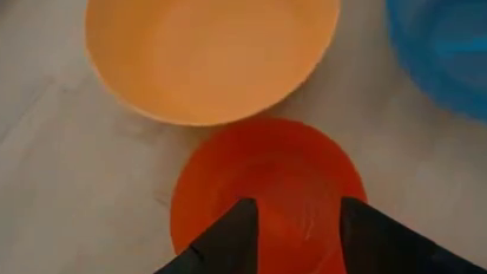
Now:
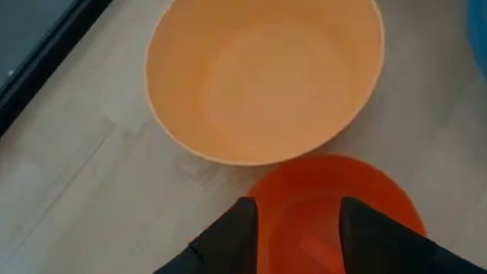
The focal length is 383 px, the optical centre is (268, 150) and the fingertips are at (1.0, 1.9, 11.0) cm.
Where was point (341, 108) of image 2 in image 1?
[292, 70]
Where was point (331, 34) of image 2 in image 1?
out of view
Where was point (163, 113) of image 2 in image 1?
[103, 68]
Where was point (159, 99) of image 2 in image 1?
[99, 52]
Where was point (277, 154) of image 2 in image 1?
[226, 114]
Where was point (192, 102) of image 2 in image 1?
[137, 58]
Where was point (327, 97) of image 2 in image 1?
[278, 60]
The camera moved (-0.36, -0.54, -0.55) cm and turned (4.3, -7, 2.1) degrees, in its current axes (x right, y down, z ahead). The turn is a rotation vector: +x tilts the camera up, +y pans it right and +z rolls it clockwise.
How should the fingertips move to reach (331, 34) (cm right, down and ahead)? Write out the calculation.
Match in image 1: out of view, so can't triangulate
Estimated depth ≈ 29.8 cm
Right of the camera = (x - centre x) * depth / focal length = (331 - 268) * 29.8 / 383 = 4.9 cm
Down from the camera = (y - centre y) * depth / focal length = (34 - 150) * 29.8 / 383 = -9.0 cm
Offset = (right, down, depth) - fingertips = (4.9, -9.0, 29.8) - (1.0, 1.9, 11.0) = (3.9, -10.9, 18.8) cm
Between the fingers? no
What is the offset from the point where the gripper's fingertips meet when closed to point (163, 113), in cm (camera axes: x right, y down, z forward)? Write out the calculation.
Match in image 1: (103, 68)
Lens distortion: small
With the camera's turn undone = (103, 68) rotated by (-4.3, 7, -2.1) degrees = (155, 105)
Parallax in x = 155 - 163 = -8 px, too small to triangulate
Estimated depth ≈ 26.4 cm
Right of the camera = (x - centre x) * depth / focal length = (163 - 268) * 26.4 / 383 = -7.2 cm
Down from the camera = (y - centre y) * depth / focal length = (113 - 150) * 26.4 / 383 = -2.6 cm
Offset = (right, down, depth) - fingertips = (-7.2, -2.6, 26.4) - (1.0, 1.9, 11.0) = (-8.2, -4.5, 15.4) cm
Between the fingers? no
